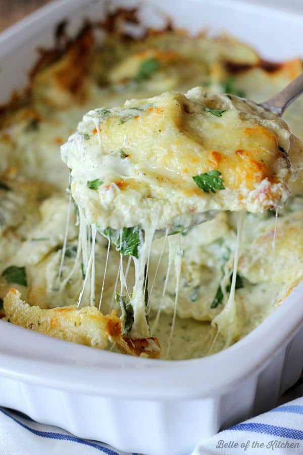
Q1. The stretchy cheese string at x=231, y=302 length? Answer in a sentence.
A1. The physical length of the stretchy cheese string at x=231, y=302 comes to roughly 2.6 inches.

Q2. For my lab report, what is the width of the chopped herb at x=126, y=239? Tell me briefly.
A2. The chopped herb at x=126, y=239 is roughly 0.4 inches across.

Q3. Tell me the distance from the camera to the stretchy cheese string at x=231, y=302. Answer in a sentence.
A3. From the lens, the stretchy cheese string at x=231, y=302 is about 15.3 inches away.

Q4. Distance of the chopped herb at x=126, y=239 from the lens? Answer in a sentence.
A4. From the lens, the chopped herb at x=126, y=239 is about 14.3 inches away.

